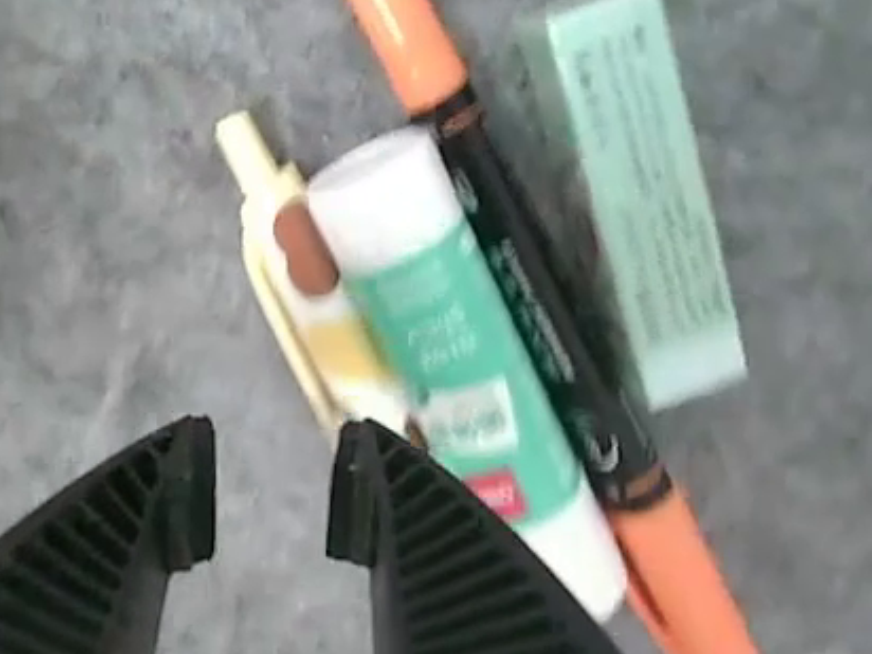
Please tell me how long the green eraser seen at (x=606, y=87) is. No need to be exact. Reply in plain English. Measured end to end, the green eraser seen at (x=606, y=87) is approximately 0.06 meters.
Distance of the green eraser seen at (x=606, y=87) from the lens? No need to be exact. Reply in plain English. As far as I can tell, the green eraser seen at (x=606, y=87) is 0.14 meters from the camera.
